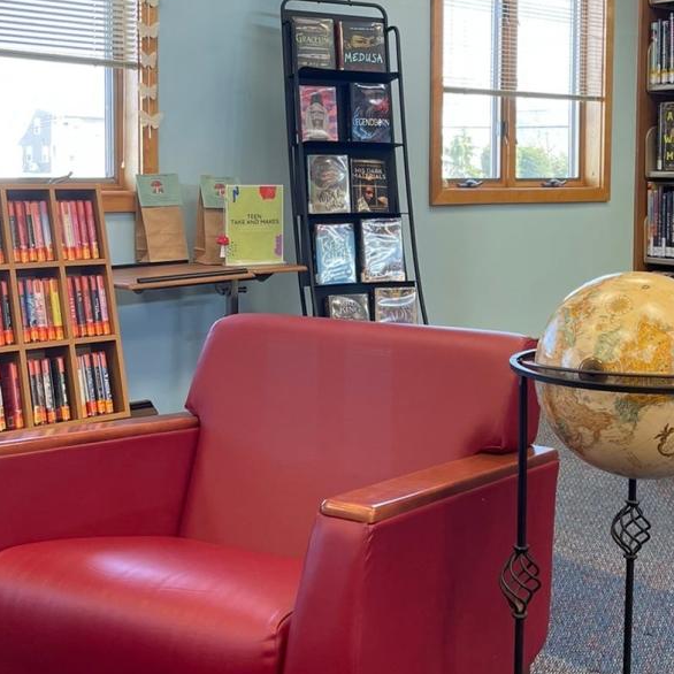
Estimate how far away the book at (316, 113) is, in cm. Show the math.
Edge pixels: (318, 85), (318, 142)
Actual size ≈ 22.5 cm
Apparent size = 142 − 85 = 57 px
Focal length ≈ 1120 px
Depth = focal length × actual size / apparent size = 1120 × 22.5 / 57 = 442.1 cm
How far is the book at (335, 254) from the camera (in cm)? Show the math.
Edge pixels: (335, 223), (335, 285)
Actual size ≈ 24.9 cm
Apparent size = 285 − 223 = 62 px
Depth = focal length × actual size / apparent size = 1120 × 24.9 / 62 = 449.8 cm
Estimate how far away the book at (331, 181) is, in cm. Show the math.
Edge pixels: (328, 154), (328, 214)
Actual size ≈ 24.0 cm
Apparent size = 214 − 154 = 60 px
Depth = focal length × actual size / apparent size = 1120 × 24.0 / 60 = 448.0 cm
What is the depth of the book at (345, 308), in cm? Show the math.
Edge pixels: (327, 307), (369, 307)
Actual size ≈ 17.2 cm
Apparent size = 369 − 327 = 42 px
Depth = focal length × actual size / apparent size = 1120 × 17.2 / 42 = 458.7 cm
